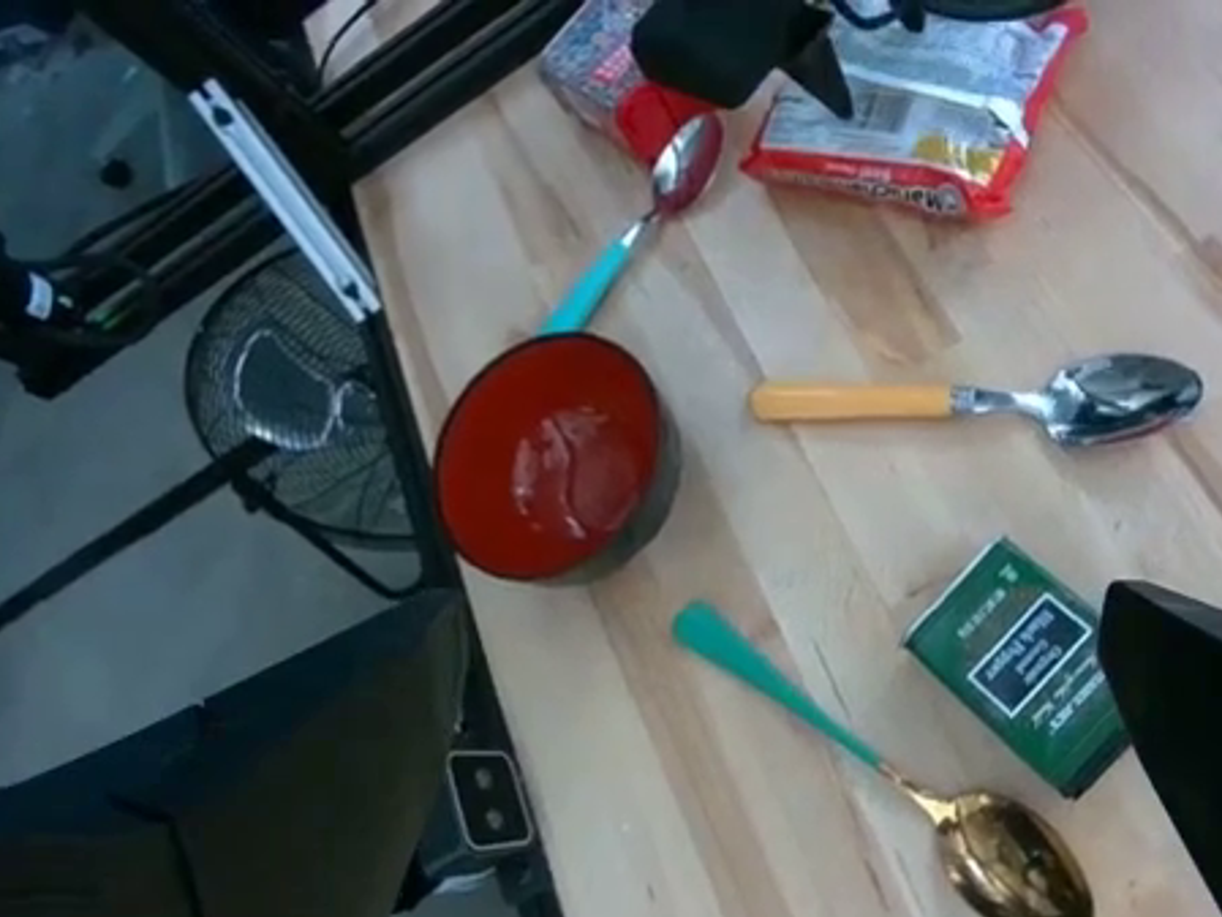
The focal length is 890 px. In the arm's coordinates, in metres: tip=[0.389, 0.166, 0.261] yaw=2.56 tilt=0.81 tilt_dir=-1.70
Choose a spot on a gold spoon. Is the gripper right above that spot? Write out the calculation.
Gold spoon: pixel (1013, 872)
Where the gripper would land: (1034, 744)
Error right in the picture ~ -0.012 m
Error up in the picture ~ -0.043 m
Picture right, in the arm's axes = (cos(yaw), sin(yaw)) = (cos(2.56), sin(2.56)) = (-0.836, 0.549)
Picture up, in the arm's axes = (-sin(yaw), cos(yaw)) = (-0.549, -0.836)
Move = error right * picture right + error up * picture up = -0.012 * (-0.836, 0.549) + (-0.043) * (-0.549, -0.836) = (0.034, 0.029) m
Goal = tip + move = (0.389, 0.166) + (0.034, 0.029) = (0.423, 0.195) m
Distance to move = sqrt(0.034**2 + 0.029**2) = 0.045 m
Lined up (within 0.02 m)? 0.045 >= 0.02, so no
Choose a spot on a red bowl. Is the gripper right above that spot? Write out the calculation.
Red bowl: pixel (553, 477)
Where the gripper would land: (1034, 744)
Error right in the picture ~ -0.198 m
Error up in the picture ~ 0.124 m
Picture right, in the arm's axes = (cos(yaw), sin(yaw)) = (cos(2.56), sin(2.56)) = (-0.836, 0.549)
Picture up, in the arm's axes = (-sin(yaw), cos(yaw)) = (-0.549, -0.836)
Move = error right * picture right + error up * picture up = -0.198 * (-0.836, 0.549) + 0.124 * (-0.549, -0.836) = (0.097, -0.212) m
Goal = tip + move = (0.389, 0.166) + (0.097, -0.212) = (0.486, -0.046) m
Distance to move = sqrt(0.097**2 + (-0.212)**2) = 0.233 m
Lined up (within 0.02 m)? 0.233 >= 0.02, so no
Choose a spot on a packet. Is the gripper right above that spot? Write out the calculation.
Packet: pixel (948, 82)
Where the gripper would land: (1034, 744)
Error right in the picture ~ -0.002 m
Error up in the picture ~ 0.286 m
Picture right, in the arm's axes = (cos(yaw), sin(yaw)) = (cos(2.56), sin(2.56)) = (-0.836, 0.549)
Picture up, in the arm's axes = (-sin(yaw), cos(yaw)) = (-0.549, -0.836)
Move = error right * picture right + error up * picture up = -0.002 * (-0.836, 0.549) + 0.286 * (-0.549, -0.836) = (-0.155, -0.240) m
Goal = tip + move = (0.389, 0.166) + (-0.155, -0.240) = (0.234, -0.074) m
Distance to move = sqrt((-0.155)**2 + (-0.240)**2) = 0.286 m
Lined up (within 0.02 m)? 0.286 >= 0.02, so no
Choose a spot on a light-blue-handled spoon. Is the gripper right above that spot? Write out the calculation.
Light-blue-handled spoon: pixel (687, 161)
Where the gripper would land: (1034, 744)
Error right in the picture ~ -0.141 m
Error up in the picture ~ 0.301 m
Picture right, in the arm's axes = (cos(yaw), sin(yaw)) = (cos(2.56), sin(2.56)) = (-0.836, 0.549)
Picture up, in the arm's axes = (-sin(yaw), cos(yaw)) = (-0.549, -0.836)
Move = error right * picture right + error up * picture up = -0.141 * (-0.836, 0.549) + 0.301 * (-0.549, -0.836) = (-0.047, -0.329) m
Goal = tip + move = (0.389, 0.166) + (-0.047, -0.329) = (0.342, -0.163) m
Distance to move = sqrt((-0.047)**2 + (-0.329)**2) = 0.332 m
Lined up (within 0.02 m)? 0.332 >= 0.02, so no
